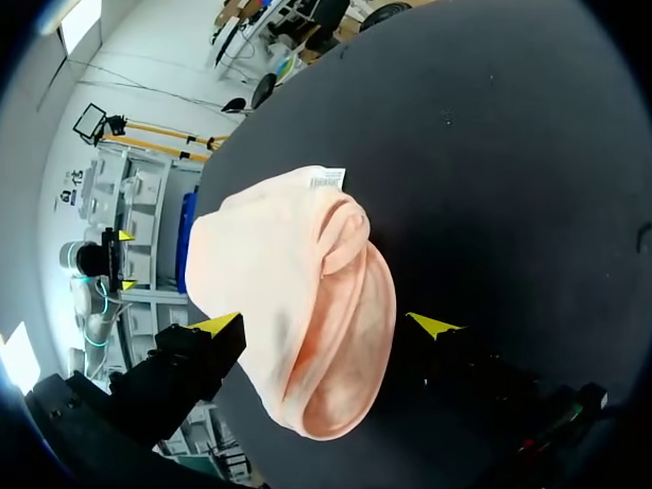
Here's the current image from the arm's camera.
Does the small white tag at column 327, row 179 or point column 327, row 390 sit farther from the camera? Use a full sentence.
Comparing the small white tag at column 327, row 179 with point column 327, row 390, the object at greater depth is the small white tag at column 327, row 179.
